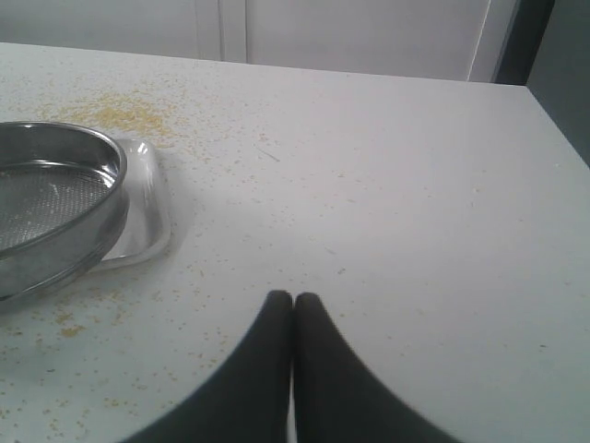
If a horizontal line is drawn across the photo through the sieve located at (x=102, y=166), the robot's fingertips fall below it.
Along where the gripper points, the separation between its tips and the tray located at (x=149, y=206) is 0.28 metres.
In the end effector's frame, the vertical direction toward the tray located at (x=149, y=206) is down.
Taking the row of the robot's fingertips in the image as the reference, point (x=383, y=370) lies below it.
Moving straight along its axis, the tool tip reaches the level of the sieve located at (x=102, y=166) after 0.29 metres.
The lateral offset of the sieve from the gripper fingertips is 0.17 metres to the left.
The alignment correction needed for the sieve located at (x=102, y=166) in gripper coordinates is 0.17 metres to the left and 0.04 metres down.
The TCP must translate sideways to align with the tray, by 0.13 metres to the left.
